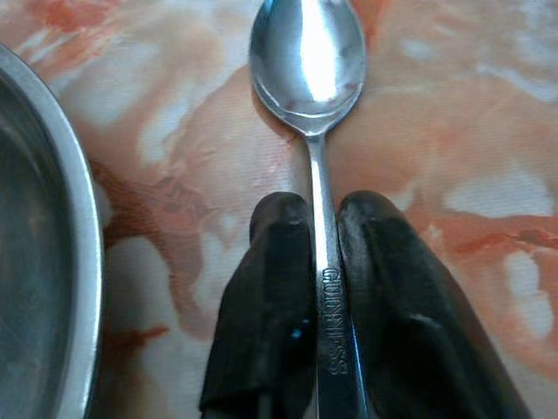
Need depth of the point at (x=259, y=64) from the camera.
10.7 cm.
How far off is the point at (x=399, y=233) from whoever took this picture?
6.8 cm.
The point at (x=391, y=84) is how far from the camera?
11.8 cm.
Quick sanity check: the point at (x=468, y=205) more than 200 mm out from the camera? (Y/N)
N.
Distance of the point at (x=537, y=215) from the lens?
9.9 cm.
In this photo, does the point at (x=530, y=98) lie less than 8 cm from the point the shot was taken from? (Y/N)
N.
